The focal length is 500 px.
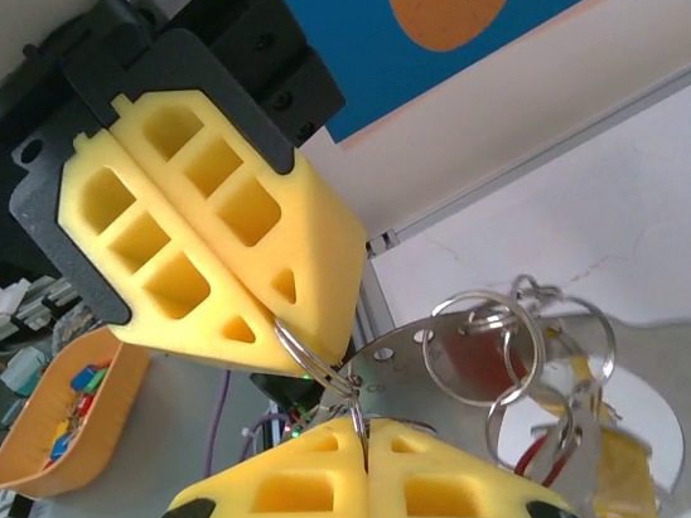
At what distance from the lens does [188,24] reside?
0.126 metres

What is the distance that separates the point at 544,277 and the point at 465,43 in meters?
0.332

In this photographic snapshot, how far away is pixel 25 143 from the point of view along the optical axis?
0.359ft

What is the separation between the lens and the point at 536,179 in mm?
636

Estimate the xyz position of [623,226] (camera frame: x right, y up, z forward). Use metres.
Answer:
(0.295, 0.035, 0.513)

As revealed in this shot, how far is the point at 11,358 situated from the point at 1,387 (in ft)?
0.965

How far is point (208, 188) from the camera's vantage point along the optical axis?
10.0cm

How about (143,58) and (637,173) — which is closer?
(143,58)

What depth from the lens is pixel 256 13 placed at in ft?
0.424

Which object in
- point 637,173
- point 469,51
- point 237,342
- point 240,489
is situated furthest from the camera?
point 469,51

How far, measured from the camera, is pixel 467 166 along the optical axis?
75.3cm

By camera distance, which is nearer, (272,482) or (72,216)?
(272,482)

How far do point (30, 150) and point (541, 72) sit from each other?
2.335 ft

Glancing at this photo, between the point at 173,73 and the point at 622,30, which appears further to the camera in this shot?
the point at 622,30

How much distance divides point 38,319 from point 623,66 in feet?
4.185

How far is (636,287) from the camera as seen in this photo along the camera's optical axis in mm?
456

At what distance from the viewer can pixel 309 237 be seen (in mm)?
93

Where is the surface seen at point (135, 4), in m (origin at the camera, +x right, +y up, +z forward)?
(-0.049, 0.060, 0.118)

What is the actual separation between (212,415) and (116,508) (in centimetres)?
15.0

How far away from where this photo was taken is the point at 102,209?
102 mm

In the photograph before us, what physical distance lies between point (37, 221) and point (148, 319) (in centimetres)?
3.2

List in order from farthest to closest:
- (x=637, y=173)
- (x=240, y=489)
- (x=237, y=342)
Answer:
(x=637, y=173) → (x=237, y=342) → (x=240, y=489)

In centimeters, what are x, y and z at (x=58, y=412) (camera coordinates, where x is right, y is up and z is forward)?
(-43.6, -23.4, 75.9)
